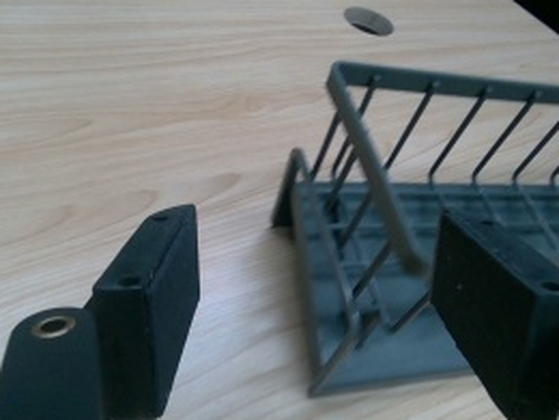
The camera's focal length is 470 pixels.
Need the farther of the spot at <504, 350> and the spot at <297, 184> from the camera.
spot at <297, 184>
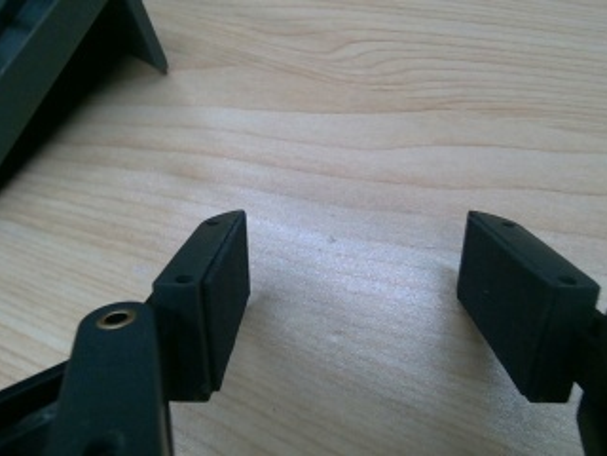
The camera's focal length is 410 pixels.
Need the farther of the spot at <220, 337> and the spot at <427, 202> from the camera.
spot at <427, 202>
